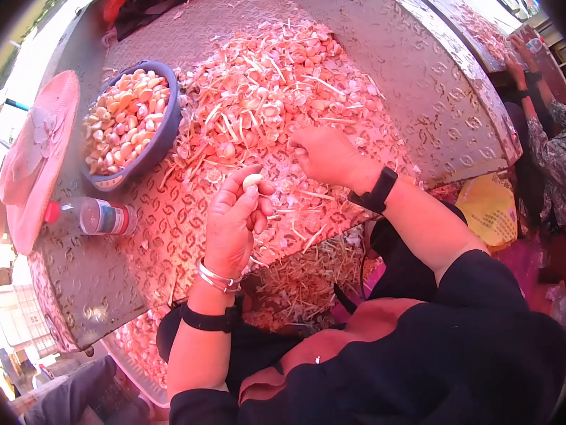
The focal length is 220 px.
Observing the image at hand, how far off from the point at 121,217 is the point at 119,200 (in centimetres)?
9.5

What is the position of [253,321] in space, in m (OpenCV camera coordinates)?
(-0.104, 0.384, 0.699)

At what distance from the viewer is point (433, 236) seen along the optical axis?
240mm

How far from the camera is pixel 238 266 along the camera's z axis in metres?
0.26

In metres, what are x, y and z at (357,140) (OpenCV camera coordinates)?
(0.145, -0.143, 0.393)

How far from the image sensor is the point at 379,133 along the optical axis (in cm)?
39.5

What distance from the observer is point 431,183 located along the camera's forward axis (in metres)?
0.36

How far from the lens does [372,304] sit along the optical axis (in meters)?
0.28

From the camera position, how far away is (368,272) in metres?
0.70

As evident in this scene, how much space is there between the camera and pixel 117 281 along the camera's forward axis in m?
0.33

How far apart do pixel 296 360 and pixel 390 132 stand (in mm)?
458

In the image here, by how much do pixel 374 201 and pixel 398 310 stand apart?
14.7 centimetres

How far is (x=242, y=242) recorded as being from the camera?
0.24 m

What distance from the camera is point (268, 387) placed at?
23.9 centimetres

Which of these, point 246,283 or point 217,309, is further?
point 246,283

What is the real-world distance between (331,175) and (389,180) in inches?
3.06

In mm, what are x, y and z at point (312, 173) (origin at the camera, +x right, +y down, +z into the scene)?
(41, -55, 303)

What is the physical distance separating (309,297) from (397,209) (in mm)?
530

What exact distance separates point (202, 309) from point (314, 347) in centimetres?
17.5
